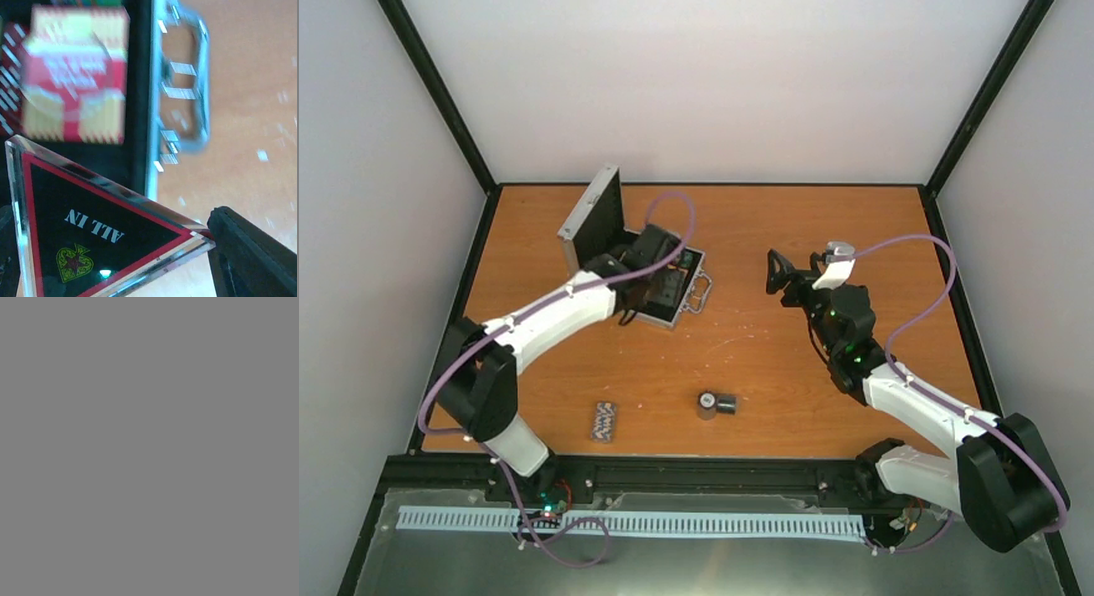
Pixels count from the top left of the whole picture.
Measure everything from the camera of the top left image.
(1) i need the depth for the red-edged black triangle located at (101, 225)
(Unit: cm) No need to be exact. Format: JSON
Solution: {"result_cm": 9}
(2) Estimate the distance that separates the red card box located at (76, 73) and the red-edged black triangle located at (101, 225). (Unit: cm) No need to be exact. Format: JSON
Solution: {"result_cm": 12}
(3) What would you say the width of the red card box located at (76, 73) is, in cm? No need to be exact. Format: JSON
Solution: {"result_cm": 7}
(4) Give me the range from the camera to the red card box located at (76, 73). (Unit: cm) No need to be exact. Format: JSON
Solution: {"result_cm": 19}
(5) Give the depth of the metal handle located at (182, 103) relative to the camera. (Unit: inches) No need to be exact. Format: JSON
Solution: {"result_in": 9}
